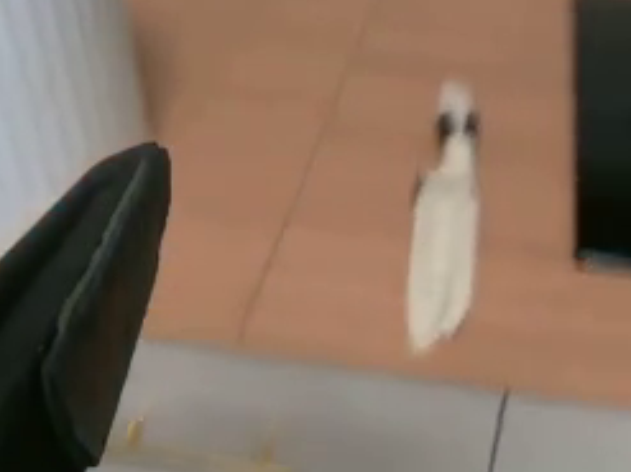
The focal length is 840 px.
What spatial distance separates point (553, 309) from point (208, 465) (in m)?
0.276

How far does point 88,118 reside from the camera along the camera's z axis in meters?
0.501

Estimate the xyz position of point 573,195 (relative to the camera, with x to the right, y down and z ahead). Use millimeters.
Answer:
(183, -28, 570)

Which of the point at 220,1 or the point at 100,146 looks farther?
the point at 220,1

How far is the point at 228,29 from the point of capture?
0.747 metres

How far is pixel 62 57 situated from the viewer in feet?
1.542

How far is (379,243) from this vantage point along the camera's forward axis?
0.541 metres

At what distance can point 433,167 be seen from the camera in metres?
0.598

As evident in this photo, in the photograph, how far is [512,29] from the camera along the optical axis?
0.752 meters

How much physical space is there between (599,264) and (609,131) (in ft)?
0.496

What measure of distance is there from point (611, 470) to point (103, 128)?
0.384 meters

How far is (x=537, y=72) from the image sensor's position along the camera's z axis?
0.692 meters

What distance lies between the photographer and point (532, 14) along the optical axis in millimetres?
774

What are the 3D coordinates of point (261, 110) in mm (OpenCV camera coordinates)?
(-40, -97, 654)

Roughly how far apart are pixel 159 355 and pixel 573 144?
33.5 cm

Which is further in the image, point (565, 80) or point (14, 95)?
point (565, 80)

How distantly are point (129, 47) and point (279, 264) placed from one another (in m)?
0.162

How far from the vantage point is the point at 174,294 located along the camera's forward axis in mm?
514

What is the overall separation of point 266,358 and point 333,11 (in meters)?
0.405

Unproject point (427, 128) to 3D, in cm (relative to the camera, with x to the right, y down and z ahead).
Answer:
(8.8, -8.2, 63.4)

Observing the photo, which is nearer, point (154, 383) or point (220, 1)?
point (154, 383)
